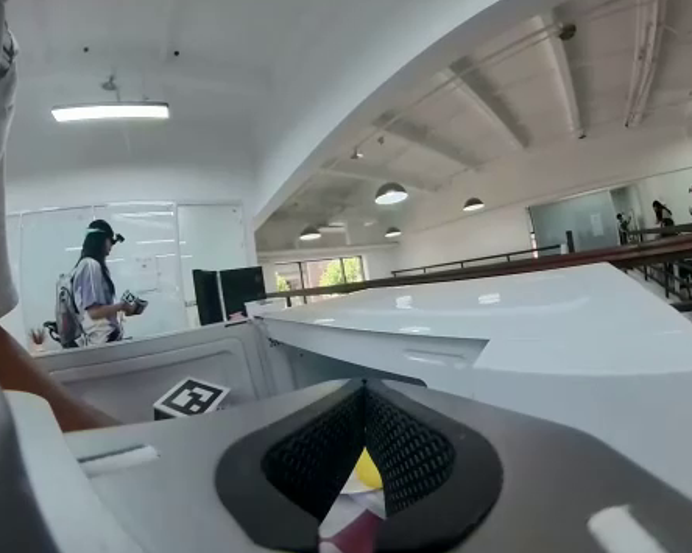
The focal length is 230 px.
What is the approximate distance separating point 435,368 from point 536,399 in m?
0.07

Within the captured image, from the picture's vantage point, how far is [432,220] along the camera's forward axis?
16.823 ft

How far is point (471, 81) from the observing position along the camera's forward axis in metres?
2.49

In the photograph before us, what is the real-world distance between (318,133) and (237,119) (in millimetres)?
1917

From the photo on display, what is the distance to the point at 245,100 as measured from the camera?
2427mm

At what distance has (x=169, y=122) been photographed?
8.093 ft

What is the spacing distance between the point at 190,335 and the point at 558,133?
6.06 meters

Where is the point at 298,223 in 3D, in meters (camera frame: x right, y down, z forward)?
(-1.074, -1.173, 5.153)

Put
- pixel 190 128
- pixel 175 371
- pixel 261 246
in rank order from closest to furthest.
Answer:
pixel 175 371 < pixel 190 128 < pixel 261 246

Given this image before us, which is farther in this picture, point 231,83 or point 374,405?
point 231,83

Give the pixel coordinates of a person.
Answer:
(94,278)

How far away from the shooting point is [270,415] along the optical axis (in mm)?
80

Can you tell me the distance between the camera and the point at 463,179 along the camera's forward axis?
4723 millimetres

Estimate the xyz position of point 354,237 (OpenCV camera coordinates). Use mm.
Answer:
(185, -861, 5156)

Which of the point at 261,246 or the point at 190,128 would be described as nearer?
the point at 190,128

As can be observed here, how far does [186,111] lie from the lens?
7.751 ft

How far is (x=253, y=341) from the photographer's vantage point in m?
0.35

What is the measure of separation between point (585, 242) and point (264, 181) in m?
5.69
